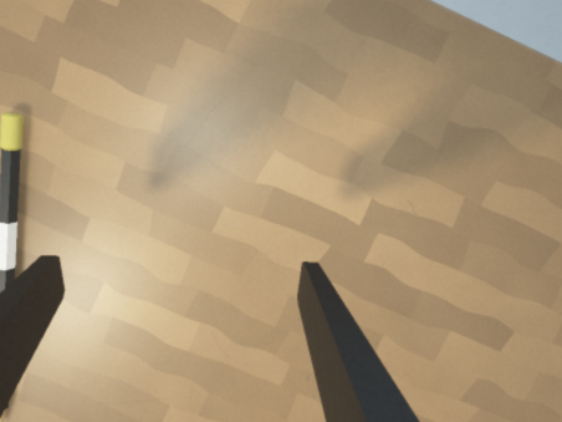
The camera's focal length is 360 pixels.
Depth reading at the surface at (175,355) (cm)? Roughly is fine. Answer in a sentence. In camera coordinates, the surface at (175,355) has a depth of 16 cm.
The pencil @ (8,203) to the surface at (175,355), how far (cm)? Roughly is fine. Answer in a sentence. The estimated distance from the surface at (175,355) to the pencil @ (8,203) is 9 cm.
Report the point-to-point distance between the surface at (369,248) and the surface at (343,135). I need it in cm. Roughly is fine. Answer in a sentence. The distance of the surface at (369,248) from the surface at (343,135) is about 5 cm.
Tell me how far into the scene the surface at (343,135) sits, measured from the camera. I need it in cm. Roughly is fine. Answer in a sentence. The camera sees the surface at (343,135) at a depth of 14 cm.
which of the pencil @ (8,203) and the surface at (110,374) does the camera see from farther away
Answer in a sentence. Between the surface at (110,374) and the pencil @ (8,203), the one that lies farther from the camera is the surface at (110,374).
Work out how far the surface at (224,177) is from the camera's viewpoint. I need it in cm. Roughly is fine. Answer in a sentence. The camera is separated from the surface at (224,177) by 14 cm.
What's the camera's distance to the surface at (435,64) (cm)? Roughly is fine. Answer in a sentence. In camera coordinates, the surface at (435,64) has a depth of 14 cm.
